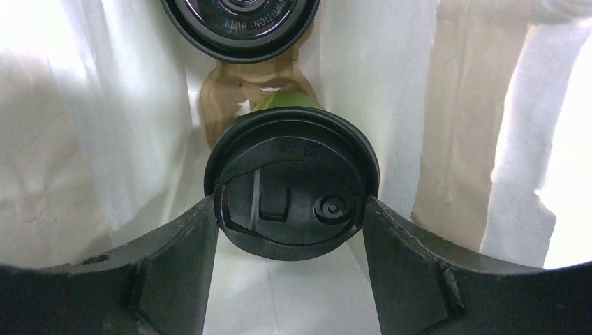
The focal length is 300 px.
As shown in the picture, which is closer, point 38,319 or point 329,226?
point 38,319

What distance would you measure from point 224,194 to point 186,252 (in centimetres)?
4.5

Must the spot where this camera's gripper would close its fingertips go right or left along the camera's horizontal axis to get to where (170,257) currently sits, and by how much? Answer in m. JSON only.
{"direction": "left", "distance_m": 0.034}

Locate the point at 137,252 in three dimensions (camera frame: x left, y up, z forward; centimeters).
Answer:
(4.1, -2.2, 7.9)

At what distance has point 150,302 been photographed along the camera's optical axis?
7.5cm

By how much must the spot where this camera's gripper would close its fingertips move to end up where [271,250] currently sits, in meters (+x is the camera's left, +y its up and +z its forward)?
(0.010, -0.025, 0.002)

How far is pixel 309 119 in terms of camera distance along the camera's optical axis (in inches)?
5.49

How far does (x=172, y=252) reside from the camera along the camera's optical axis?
0.286 ft

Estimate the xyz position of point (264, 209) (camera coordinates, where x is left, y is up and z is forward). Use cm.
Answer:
(1.4, -1.9, 14.6)

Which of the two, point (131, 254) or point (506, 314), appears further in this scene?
point (131, 254)

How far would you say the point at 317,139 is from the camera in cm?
13.5

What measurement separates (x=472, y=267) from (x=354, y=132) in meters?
0.09

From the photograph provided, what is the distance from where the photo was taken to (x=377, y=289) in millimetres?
121

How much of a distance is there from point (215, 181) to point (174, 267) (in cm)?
6.2

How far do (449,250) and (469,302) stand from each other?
2.5 centimetres

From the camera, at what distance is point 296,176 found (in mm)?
140

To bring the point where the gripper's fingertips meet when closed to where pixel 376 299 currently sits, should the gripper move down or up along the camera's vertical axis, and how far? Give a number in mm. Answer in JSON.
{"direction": "down", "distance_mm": 36}

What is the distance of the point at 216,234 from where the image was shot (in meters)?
0.14

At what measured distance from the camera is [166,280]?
0.08 m

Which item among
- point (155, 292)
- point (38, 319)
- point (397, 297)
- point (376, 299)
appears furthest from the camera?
point (376, 299)

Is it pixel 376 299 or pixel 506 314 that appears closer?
pixel 506 314

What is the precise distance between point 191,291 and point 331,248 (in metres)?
0.07

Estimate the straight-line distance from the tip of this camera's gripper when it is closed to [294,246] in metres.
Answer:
0.02

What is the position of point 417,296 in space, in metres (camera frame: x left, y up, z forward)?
(-0.034, -0.035, 0.082)

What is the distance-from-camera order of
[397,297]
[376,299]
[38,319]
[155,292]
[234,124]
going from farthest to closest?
[234,124] > [376,299] > [397,297] > [155,292] > [38,319]

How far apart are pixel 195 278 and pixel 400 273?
0.230 feet

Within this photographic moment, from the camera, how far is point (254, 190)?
142 millimetres
